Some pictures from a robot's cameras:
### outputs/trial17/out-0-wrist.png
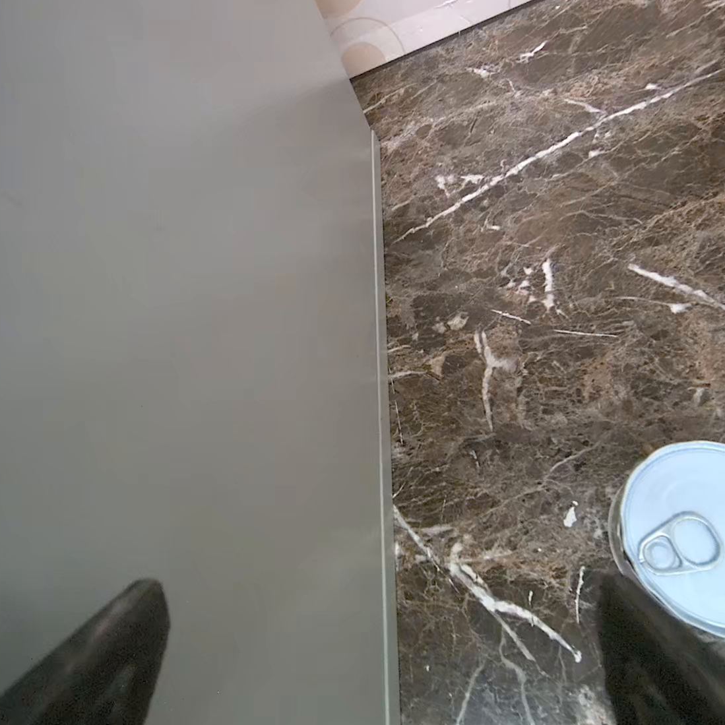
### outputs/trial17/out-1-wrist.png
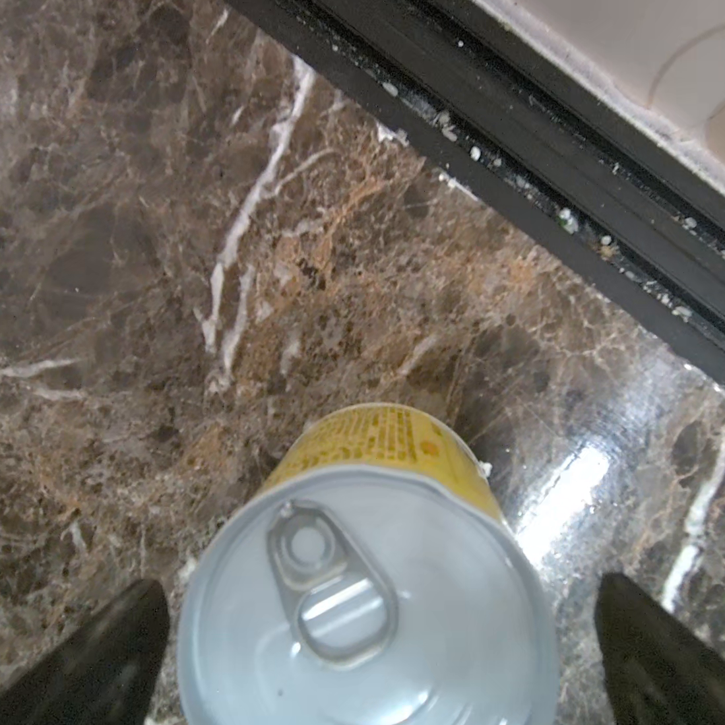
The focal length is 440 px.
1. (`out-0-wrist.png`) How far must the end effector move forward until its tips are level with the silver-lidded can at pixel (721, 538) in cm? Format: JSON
{"value_cm": 7.4}
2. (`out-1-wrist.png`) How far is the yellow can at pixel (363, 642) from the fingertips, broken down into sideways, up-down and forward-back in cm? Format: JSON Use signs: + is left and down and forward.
{"left_cm": 0.2, "down_cm": 0.3, "forward_cm": -0.6}
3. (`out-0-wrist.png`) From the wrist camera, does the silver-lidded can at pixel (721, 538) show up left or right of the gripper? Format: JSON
{"value": "right"}
